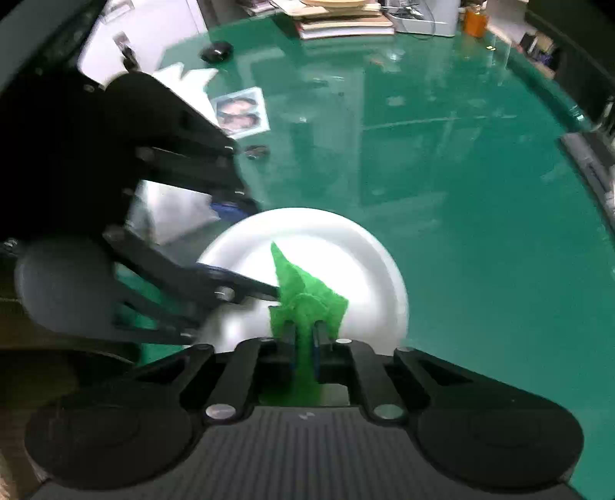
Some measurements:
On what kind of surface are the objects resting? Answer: A glossy green tabletop.
I'm trying to figure out if the bright green cloth at <303, 292> or the black mouse at <217, 52> is closer to the camera. Which? Tell me briefly. Answer: the bright green cloth
How far does the camera sit from the white bowl at <345, 245>? Answer in a sentence. Answer: It's 14.6 cm away.
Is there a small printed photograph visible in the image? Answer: Yes, there is.
Compute the depth of the point at <335, 259> in camera coordinates. Tell me briefly. Answer: Estimated at 14.9 cm.
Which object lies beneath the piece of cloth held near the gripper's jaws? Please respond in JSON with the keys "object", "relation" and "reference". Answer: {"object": "white round dish", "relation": "under", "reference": "green cloth"}
